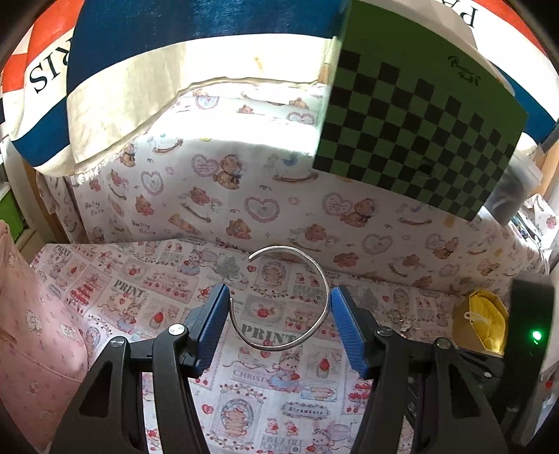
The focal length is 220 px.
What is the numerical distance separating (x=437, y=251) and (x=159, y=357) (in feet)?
0.925

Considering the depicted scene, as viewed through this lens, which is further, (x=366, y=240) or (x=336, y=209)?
(x=366, y=240)

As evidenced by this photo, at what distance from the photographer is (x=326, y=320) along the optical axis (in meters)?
0.213

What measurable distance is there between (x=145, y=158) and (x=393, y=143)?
0.237 meters

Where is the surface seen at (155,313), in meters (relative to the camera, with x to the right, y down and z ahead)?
(-0.131, 0.085, 0.190)

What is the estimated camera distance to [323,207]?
201 millimetres

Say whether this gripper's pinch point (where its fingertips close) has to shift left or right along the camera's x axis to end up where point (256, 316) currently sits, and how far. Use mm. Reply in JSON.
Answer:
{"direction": "left", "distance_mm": 21}

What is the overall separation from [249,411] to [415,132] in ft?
0.830

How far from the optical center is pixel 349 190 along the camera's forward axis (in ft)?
0.601

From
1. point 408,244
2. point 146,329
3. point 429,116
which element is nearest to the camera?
point 429,116

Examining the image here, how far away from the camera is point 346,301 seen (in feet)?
0.318

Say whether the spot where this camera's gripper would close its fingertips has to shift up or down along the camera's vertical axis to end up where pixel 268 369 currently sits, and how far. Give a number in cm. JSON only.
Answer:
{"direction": "down", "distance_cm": 8.9}

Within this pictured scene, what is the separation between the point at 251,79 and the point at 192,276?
0.208 metres

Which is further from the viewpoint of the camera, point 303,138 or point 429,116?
point 303,138

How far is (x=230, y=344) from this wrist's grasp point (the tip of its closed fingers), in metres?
0.095

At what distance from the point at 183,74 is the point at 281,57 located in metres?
0.071

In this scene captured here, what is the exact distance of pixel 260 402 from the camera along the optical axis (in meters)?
0.143

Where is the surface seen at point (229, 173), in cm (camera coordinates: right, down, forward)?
(-4.7, -5.7, 19.6)

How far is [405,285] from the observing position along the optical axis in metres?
0.260

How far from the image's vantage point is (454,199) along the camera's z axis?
0.459ft

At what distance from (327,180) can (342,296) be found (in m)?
0.112

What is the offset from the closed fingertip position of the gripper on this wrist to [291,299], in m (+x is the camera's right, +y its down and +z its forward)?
(0.015, 0.037, 0.094)

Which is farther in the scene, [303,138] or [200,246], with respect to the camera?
[200,246]

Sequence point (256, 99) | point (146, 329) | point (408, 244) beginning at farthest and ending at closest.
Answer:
point (256, 99) > point (408, 244) > point (146, 329)

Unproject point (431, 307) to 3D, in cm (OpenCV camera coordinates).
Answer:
(22.0, 10.6, 23.6)

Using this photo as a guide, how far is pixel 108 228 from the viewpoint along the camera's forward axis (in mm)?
288

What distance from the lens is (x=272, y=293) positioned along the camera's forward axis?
0.748 ft
